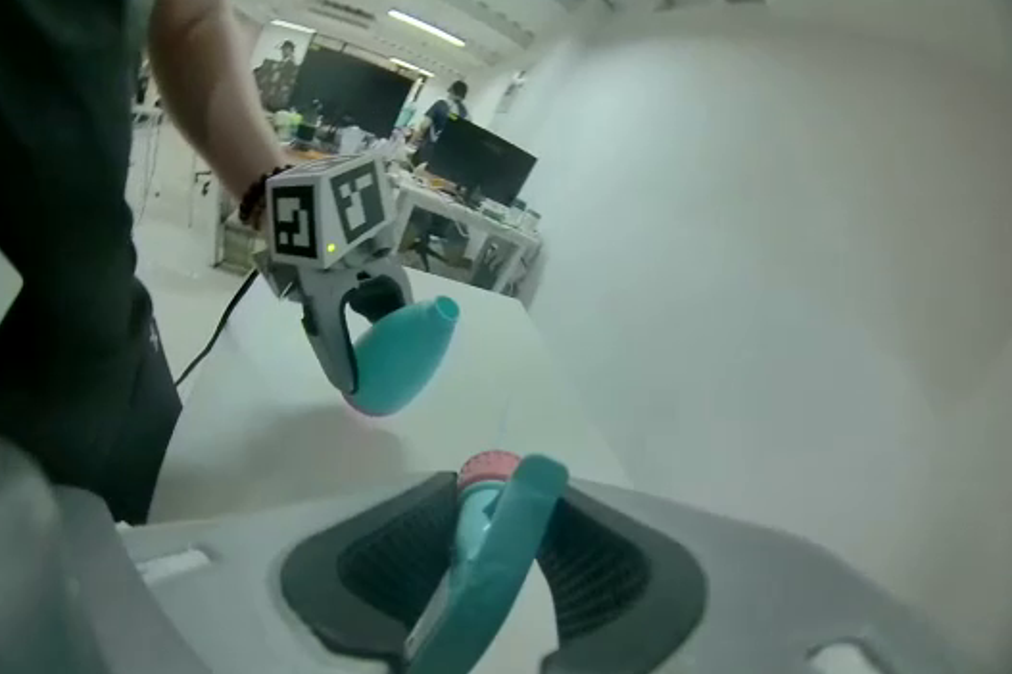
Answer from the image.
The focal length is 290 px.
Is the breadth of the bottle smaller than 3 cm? nope
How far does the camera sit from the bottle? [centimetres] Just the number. 23.4
